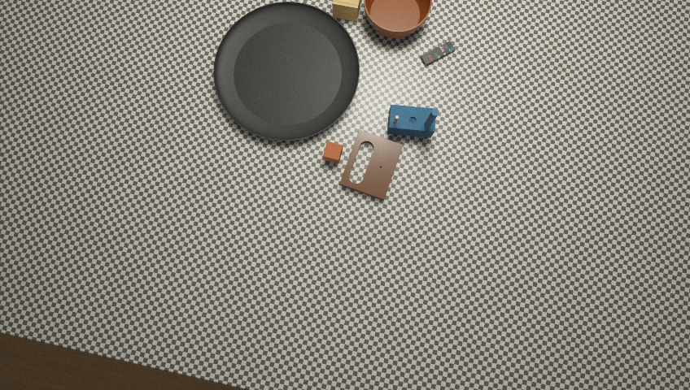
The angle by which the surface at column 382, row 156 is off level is 0 deg.
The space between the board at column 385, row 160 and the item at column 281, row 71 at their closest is 4 centimetres.
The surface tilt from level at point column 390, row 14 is 0 deg.
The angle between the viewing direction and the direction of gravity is 8 deg.
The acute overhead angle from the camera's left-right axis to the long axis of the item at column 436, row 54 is 29 deg.
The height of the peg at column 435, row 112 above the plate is 7 centimetres.
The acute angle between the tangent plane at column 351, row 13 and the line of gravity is 0 deg.
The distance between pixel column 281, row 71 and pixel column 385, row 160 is 26 centimetres.
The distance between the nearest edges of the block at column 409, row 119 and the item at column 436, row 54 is 9 centimetres.
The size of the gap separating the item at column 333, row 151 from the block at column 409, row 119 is 9 centimetres.
